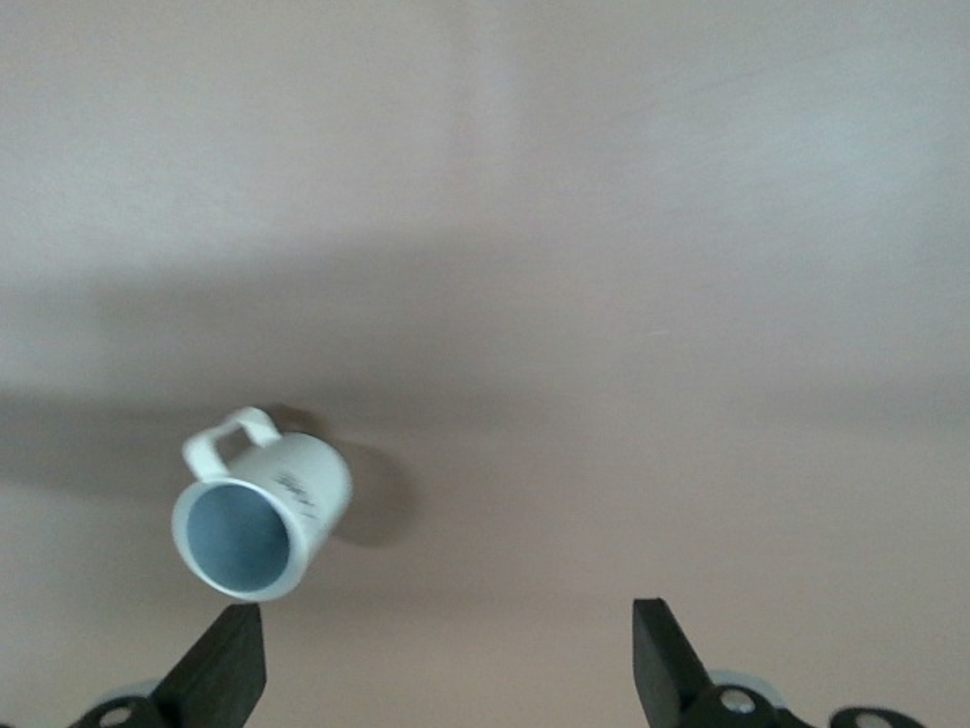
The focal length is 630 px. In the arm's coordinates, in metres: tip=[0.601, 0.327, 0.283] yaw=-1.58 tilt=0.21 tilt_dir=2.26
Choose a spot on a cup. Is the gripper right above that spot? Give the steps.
Cup: pixel (255, 517)
Where the gripper would land: (539, 366)
Offset right in the picture ≈ -0.191 m
Offset up in the picture ≈ -0.099 m
Picture right, in the arm's axes = (cos(yaw), sin(yaw)) = (cos(-1.58), sin(-1.58)) = (-0.009, -1.000)
Picture up, in the arm's axes = (-sin(yaw), cos(yaw)) = (1.000, -0.009)
Move = offset right × picture right + offset up × picture up = -0.191 × (-0.009, -1.000) + (-0.099) × (1.000, -0.009) = (-0.097, 0.192) m
Target = tip + move = (0.601, 0.327) + (-0.097, 0.192) = (0.504, 0.519) m
Length of the move = √((-0.097)² + 0.192²) = 0.215 m
Lined up (within 0.02 m)? 0.215 ≥ 0.02, so no
